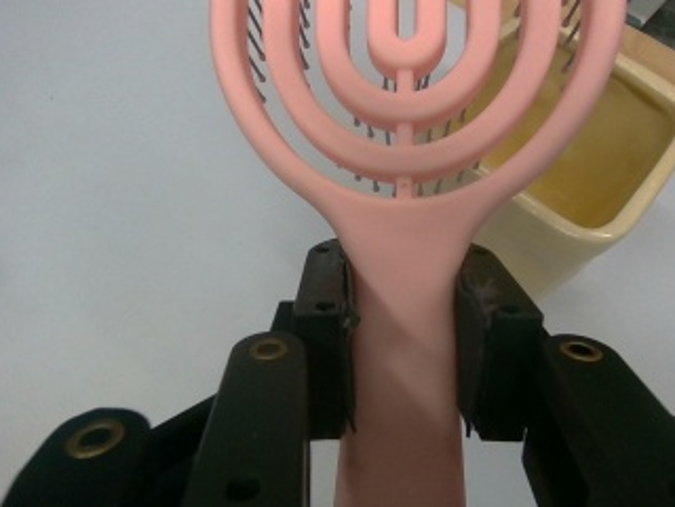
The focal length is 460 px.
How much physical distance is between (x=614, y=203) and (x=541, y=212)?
2.53 inches

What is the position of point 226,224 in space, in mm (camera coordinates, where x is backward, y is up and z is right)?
(-269, 17, -64)

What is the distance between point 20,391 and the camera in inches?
9.25

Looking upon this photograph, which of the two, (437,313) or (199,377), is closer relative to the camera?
(437,313)

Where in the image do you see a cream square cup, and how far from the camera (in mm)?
(589,184), 212 mm

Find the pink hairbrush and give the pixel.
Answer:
(401,127)

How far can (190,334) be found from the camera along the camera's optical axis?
0.245 metres

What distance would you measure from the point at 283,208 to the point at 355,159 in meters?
0.201

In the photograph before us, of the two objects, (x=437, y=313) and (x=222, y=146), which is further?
(x=222, y=146)

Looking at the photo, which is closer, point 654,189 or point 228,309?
point 654,189

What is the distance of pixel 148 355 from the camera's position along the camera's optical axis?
0.791 ft

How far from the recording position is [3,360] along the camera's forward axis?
24.1cm

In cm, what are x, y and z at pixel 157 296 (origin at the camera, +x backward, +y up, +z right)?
(-25.3, -2.4, -9.9)

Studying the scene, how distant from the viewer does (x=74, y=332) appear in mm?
246

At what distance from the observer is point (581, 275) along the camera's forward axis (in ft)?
0.836

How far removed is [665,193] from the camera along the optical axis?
0.274 meters

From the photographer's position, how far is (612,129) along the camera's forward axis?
19.0 centimetres

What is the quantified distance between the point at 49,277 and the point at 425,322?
252 millimetres

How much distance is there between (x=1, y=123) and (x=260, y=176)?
0.172 m
